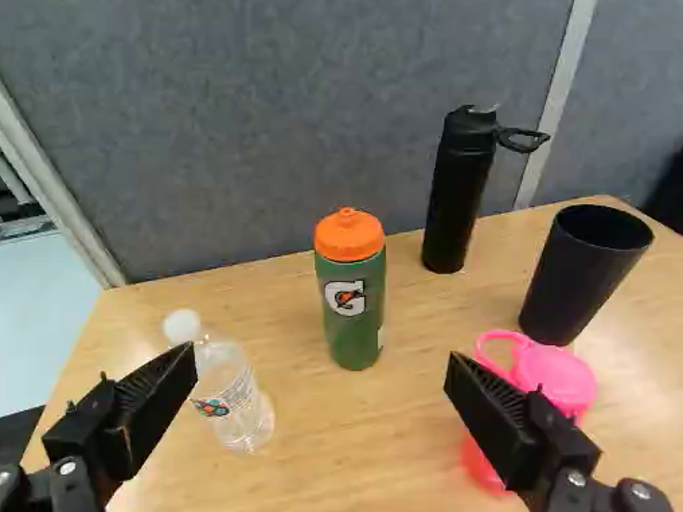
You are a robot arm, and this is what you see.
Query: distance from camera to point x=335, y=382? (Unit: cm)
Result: 40
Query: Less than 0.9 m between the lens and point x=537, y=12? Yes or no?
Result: yes
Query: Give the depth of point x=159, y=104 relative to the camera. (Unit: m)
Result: 0.46
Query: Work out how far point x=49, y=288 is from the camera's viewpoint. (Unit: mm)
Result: 1613
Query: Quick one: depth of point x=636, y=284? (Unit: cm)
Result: 51
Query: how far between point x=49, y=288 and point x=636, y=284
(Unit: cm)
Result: 233
